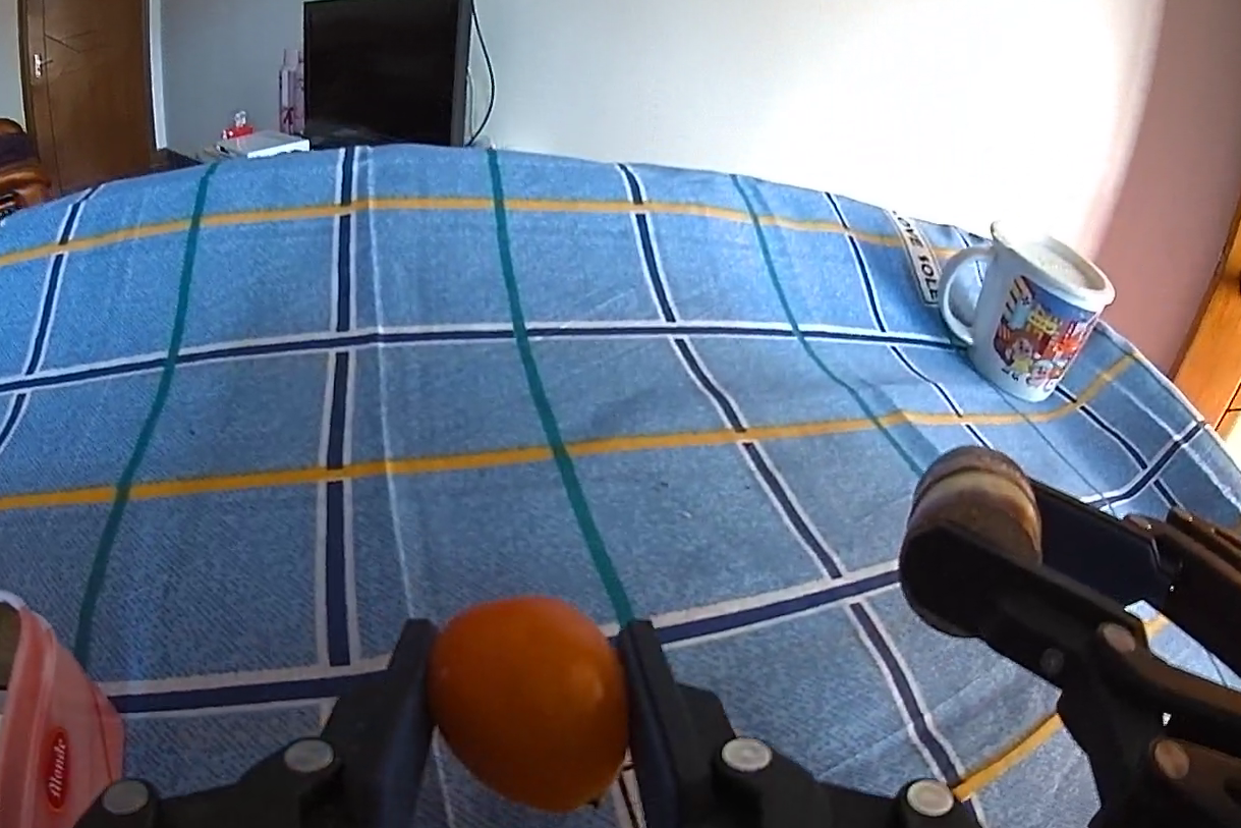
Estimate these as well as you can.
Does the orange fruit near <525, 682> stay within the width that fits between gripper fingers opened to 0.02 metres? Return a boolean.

false

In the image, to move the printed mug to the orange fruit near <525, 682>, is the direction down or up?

down

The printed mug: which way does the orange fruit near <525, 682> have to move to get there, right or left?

right

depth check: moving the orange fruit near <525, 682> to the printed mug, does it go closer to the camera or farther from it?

farther

